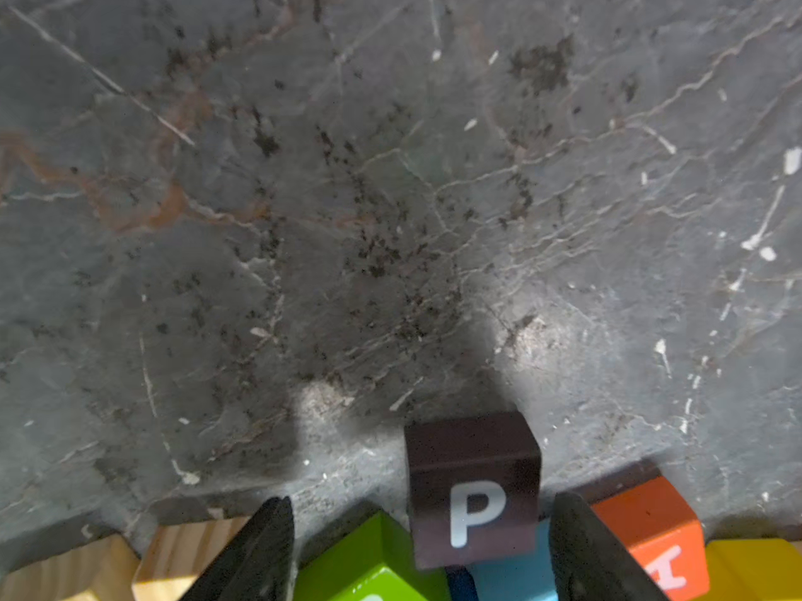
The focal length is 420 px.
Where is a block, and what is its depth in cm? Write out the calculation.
Pixel: (653, 530)
Opposite edges: (626, 490), (709, 586)
Size in pixels = sqrt((709 - 626)^2 + (586 - 490)^2) = 127 px
Actual size: about 3.2 cm
Depth = focal length * actual size / size in pixels = 420 * 3.2 / 127 = 10.6 cm
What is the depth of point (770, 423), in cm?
11.8
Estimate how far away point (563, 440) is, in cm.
11.0
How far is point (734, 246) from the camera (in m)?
0.097
